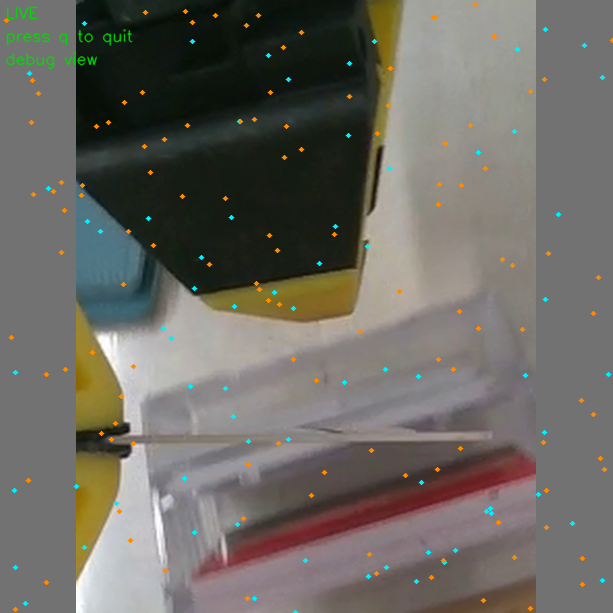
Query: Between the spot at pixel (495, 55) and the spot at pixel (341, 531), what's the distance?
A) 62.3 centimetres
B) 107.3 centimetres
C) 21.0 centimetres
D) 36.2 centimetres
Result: C)
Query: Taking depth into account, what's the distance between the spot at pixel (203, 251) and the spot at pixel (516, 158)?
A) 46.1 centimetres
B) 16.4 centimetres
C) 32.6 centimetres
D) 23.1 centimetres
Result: B)
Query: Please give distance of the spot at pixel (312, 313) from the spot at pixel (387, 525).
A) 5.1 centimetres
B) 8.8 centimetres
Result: A)
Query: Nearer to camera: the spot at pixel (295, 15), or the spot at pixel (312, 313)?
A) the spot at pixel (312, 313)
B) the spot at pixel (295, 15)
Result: B)
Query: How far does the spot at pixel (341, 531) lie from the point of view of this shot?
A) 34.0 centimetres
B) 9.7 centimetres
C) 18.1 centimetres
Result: C)
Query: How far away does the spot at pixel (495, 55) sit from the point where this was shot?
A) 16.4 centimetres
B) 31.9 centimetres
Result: B)
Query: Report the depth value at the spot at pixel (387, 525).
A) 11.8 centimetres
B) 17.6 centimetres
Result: B)
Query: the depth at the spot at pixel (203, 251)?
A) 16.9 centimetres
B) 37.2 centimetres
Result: A)
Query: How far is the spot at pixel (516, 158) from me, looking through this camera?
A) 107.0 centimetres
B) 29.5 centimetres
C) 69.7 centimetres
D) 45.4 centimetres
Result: B)
